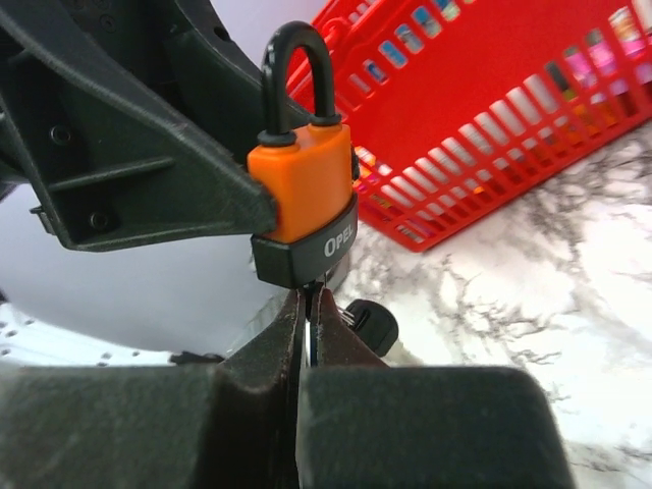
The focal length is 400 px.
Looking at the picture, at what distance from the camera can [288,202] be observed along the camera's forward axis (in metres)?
0.110

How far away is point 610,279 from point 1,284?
799 millimetres

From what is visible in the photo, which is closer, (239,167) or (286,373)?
(286,373)

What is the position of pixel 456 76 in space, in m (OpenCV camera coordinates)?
(0.100, -0.132, 0.309)

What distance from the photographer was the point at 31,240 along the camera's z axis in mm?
609

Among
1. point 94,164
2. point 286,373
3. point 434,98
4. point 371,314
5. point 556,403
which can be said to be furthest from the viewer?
point 434,98

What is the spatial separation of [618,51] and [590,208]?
0.119 m

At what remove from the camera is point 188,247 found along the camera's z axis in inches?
26.47

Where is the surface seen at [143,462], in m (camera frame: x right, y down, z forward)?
(-0.014, 0.016, 0.029)

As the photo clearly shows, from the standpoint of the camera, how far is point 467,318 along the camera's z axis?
36.5 cm

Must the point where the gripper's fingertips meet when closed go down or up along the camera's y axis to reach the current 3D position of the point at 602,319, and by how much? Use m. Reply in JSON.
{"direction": "down", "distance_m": 0.030}

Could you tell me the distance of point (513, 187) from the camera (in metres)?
0.387

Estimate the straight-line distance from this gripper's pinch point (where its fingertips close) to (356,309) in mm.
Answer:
25

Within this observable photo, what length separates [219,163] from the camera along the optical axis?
110 millimetres

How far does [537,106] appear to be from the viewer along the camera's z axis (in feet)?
1.059

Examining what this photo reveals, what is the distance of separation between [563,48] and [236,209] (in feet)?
0.979

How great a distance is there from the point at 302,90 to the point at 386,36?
72 millimetres

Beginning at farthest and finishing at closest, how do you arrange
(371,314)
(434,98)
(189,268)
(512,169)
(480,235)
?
(189,268) → (480,235) → (512,169) → (434,98) → (371,314)

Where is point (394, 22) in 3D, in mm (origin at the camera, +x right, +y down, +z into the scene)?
(46, -157, 279)

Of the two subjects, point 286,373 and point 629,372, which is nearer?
point 286,373

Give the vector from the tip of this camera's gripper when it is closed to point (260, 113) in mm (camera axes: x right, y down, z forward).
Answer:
(-21, -72, 8)

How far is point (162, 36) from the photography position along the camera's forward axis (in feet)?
0.536

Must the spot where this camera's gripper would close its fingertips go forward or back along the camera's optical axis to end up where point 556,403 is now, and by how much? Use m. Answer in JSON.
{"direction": "forward", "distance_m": 0.114}

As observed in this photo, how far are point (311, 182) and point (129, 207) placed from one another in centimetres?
6.9

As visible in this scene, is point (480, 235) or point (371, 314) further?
point (480, 235)

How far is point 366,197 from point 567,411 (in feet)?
0.801

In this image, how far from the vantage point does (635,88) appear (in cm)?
30.9
